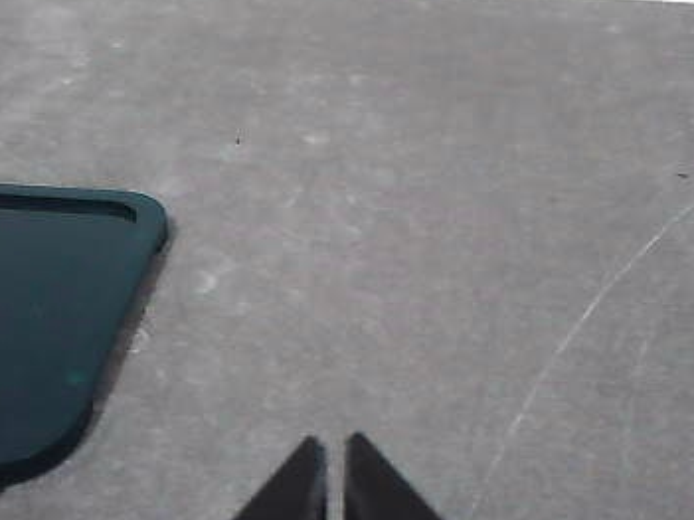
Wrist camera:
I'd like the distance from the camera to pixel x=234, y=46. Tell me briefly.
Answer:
It's roughly 566 mm from the lens.
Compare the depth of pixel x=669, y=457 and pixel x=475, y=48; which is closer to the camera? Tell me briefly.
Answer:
Pixel x=669, y=457 is closer.
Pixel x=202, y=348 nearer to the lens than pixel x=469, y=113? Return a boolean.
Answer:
True
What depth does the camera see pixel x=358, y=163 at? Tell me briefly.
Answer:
443 mm from the camera.
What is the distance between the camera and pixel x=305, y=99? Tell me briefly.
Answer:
Estimated at 504 mm.
